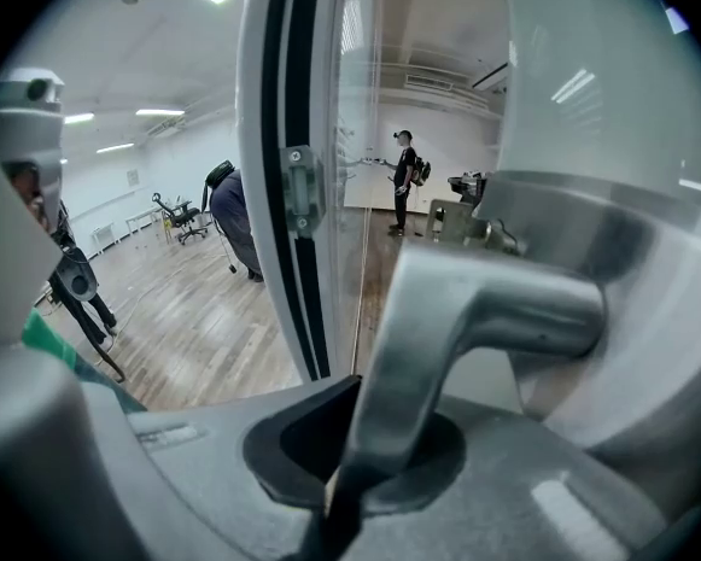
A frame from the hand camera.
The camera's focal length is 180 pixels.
The camera sees the point at 372,319 at a depth of 1.46 m.
Of the point at 414,198 and the point at 416,174, the lower depth value goes to the point at 416,174.
Judging by eye, the point at 225,326 is 1.28 m from the camera.
